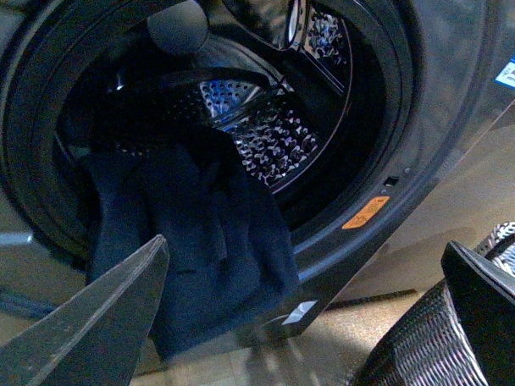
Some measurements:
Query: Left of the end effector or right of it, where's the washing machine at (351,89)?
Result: right
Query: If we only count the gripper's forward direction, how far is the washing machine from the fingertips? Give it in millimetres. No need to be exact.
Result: 300 mm
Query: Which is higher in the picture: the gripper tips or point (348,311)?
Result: the gripper tips
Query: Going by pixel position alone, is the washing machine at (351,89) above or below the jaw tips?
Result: above
